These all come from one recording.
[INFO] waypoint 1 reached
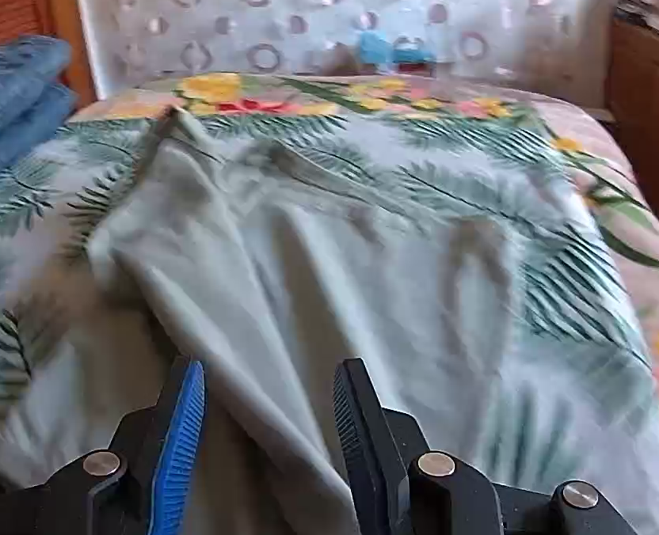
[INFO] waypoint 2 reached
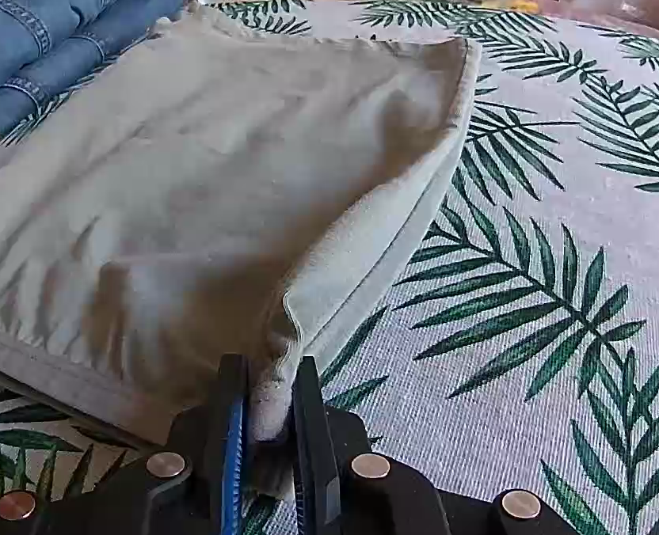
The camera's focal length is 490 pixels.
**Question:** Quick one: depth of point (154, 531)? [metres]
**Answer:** About 0.06 meters from the camera.

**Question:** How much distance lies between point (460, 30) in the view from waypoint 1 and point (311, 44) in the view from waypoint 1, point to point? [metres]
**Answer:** approx 0.69 meters

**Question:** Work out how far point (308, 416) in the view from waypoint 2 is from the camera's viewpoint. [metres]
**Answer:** 0.09 meters.

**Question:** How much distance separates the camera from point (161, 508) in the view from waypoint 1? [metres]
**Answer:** Roughly 0.07 meters.

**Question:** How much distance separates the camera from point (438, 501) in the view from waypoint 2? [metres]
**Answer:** I'd estimate 0.07 meters.

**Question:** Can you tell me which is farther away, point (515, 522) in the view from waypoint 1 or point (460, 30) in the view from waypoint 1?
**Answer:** It would be point (460, 30) in the view from waypoint 1.

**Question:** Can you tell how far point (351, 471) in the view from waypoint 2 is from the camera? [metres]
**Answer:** Its depth is about 0.08 meters.

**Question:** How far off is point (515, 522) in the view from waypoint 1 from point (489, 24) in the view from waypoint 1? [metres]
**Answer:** Around 2.43 meters.

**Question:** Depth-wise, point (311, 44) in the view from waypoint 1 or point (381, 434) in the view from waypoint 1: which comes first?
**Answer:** Point (381, 434) in the view from waypoint 1 is closer to the camera.

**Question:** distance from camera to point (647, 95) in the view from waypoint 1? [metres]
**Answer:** I'd say 1.69 meters.

